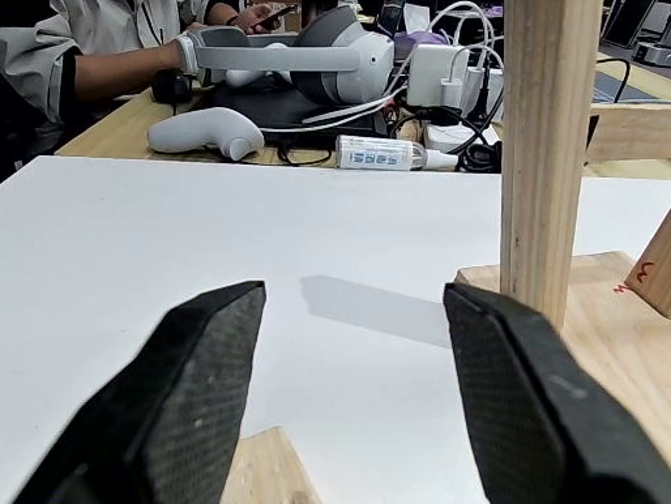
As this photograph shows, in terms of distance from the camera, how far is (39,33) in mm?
772

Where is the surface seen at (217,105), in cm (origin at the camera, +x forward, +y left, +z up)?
(57.3, 16.1, 20.1)

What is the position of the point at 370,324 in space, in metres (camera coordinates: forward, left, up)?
(0.253, -0.023, -0.047)

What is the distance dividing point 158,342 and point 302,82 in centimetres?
53.0

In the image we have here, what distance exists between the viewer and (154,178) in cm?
41.2

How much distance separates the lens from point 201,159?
474mm

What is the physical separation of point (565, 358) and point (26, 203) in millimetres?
435

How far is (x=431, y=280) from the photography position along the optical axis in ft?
0.961

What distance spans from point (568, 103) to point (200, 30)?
571 mm

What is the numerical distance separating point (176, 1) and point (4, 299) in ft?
3.310

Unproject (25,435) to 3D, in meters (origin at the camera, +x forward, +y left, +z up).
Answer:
(0.188, 0.146, -0.087)

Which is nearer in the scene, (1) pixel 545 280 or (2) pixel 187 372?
(2) pixel 187 372

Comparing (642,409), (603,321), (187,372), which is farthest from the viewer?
(603,321)

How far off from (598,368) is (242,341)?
0.649 feet

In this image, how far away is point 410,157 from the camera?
1.463 feet

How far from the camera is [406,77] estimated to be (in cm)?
60.1

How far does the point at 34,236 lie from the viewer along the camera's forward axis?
1.058 feet

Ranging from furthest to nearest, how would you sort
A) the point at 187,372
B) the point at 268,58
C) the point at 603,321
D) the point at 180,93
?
the point at 180,93 → the point at 268,58 → the point at 603,321 → the point at 187,372

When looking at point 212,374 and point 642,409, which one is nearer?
point 212,374

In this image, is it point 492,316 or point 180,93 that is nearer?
point 492,316

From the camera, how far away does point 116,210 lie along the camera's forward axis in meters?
0.359

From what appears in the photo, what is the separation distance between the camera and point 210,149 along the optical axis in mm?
490

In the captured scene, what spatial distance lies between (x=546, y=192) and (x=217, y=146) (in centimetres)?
38.1
